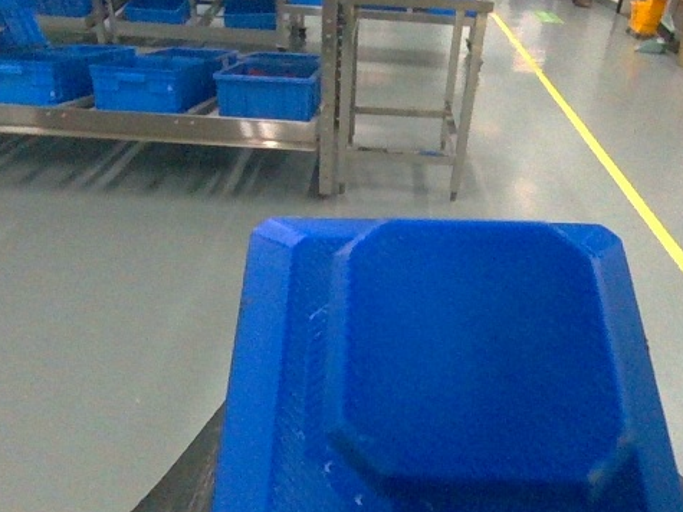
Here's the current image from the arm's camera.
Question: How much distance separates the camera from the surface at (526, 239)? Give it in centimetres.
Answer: I'd say 6.7cm.

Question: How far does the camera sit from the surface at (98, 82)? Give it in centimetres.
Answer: 211.1cm.

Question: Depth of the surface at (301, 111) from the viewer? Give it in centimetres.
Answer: Looks like 207.6cm.

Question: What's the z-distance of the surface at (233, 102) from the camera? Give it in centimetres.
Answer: 208.0cm.

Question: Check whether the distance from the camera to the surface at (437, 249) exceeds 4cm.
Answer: yes

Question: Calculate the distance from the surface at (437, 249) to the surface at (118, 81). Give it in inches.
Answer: Estimated: 89.8in.

